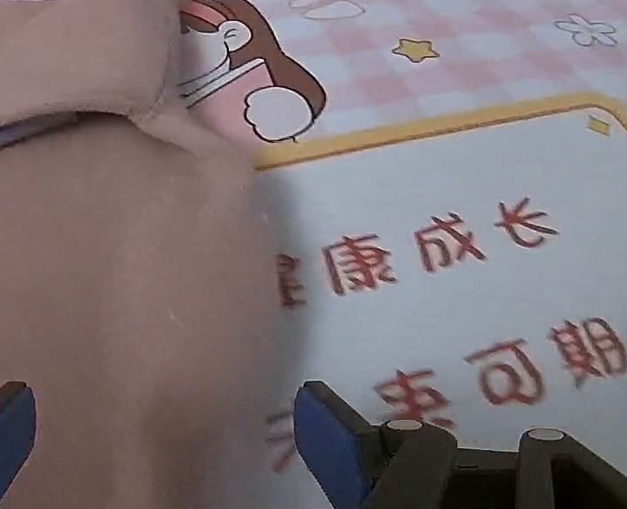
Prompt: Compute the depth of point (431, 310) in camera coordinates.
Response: 23.5 centimetres.

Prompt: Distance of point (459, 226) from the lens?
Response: 26.3 centimetres.

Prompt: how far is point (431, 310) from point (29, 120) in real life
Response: 20.3 centimetres.

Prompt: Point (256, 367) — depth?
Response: 21.5 centimetres.

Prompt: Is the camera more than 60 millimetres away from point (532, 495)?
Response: Yes.

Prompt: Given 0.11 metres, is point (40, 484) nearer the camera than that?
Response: No.

